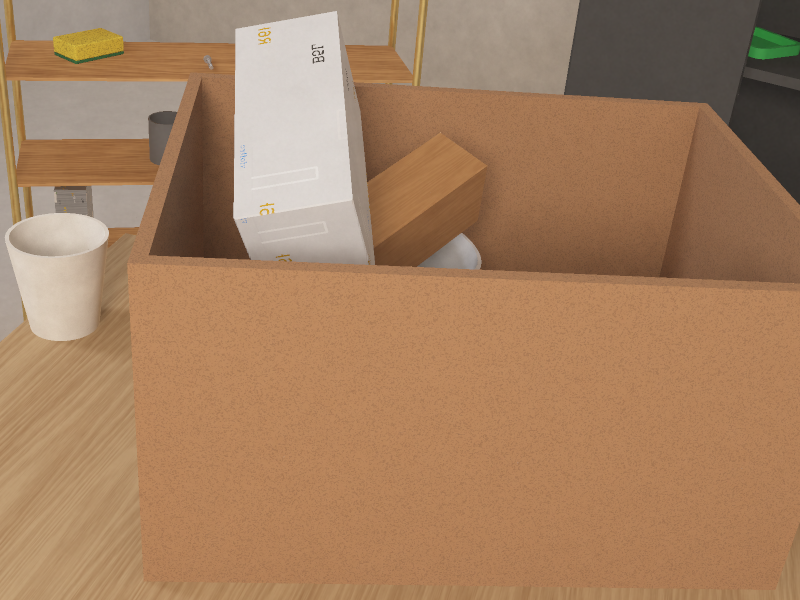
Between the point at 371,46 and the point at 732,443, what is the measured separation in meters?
1.813

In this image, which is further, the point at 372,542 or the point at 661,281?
the point at 372,542

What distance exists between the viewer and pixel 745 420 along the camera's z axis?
610 mm

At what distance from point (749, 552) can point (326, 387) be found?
0.966 ft

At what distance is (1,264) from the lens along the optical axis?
103.86 inches

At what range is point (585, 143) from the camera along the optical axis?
2.725ft

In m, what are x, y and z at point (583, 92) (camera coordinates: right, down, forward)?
(0.305, -0.345, 1.760)

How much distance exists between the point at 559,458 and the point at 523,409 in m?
0.043

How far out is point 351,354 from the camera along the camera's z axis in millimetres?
569

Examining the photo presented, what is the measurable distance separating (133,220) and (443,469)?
2434 millimetres

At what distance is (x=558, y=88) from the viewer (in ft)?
11.257

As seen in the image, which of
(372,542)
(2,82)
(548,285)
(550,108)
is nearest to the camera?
(548,285)

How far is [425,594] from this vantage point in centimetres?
65.3

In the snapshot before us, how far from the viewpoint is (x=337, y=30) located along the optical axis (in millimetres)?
669

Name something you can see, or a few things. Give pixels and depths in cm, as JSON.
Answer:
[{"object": "cup", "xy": [60, 280], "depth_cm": 82.3}, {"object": "block", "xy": [424, 201], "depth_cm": 70.7}]

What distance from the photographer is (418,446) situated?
604 millimetres

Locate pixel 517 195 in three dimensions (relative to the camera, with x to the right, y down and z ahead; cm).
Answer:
(9.4, -8.4, 85.0)

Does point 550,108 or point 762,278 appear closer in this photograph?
point 762,278
